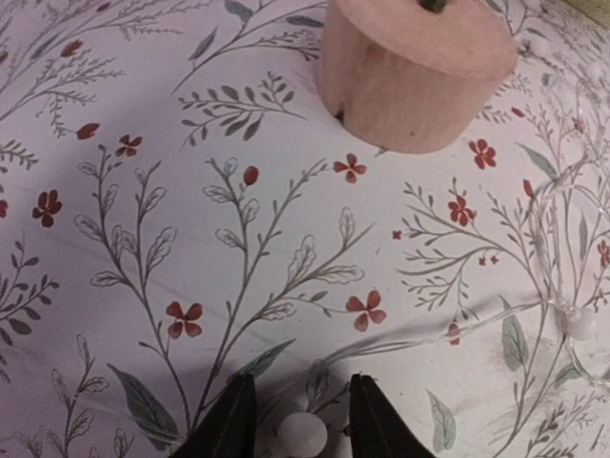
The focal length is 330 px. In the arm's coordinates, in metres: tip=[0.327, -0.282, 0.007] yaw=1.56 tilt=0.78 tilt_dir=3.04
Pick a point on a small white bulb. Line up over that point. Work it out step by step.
Small white bulb: pixel (301, 431)
Spot straight below the gripper: (301, 386)
Offset right in the image ≈ -0.002 m
Offset up in the image ≈ -0.013 m
Image right, in the arm's axes = (cos(yaw), sin(yaw)) = (cos(1.56), sin(1.56)) = (0.011, 1.000)
Image up, in the arm's axes = (-sin(yaw), cos(yaw)) = (-1.000, 0.011)
Move = offset right × image right + offset up × image up = -0.002 × (0.011, 1.000) + (-0.013) × (-1.000, 0.011) = (0.013, -0.002) m
Target = tip + move = (0.327, -0.282) + (0.013, -0.002) = (0.340, -0.284) m
Length of the move = √(0.013² + (-0.002)²) = 0.013 m
Lined up to begin with (within 0.02 m)? 0.013 < 0.02, so yes
